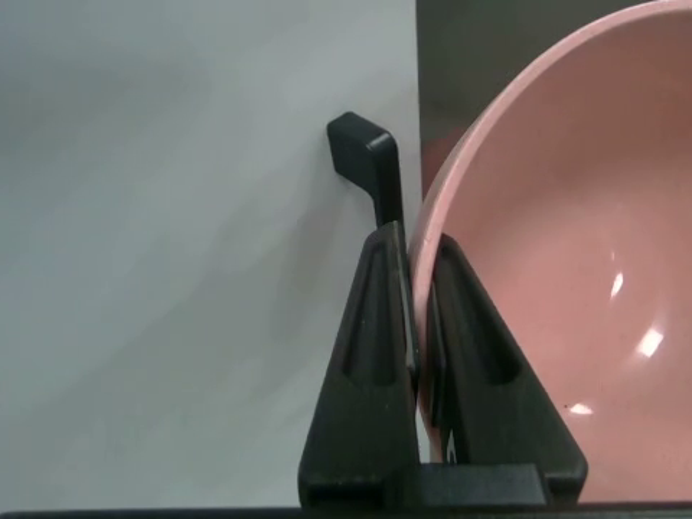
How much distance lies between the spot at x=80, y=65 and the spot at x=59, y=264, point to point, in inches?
1.5in
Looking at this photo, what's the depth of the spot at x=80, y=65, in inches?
3.0in
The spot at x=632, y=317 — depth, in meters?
0.144m
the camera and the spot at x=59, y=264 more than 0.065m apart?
yes
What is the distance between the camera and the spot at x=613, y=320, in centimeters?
14.4cm
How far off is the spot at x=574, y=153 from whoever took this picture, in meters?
0.126m
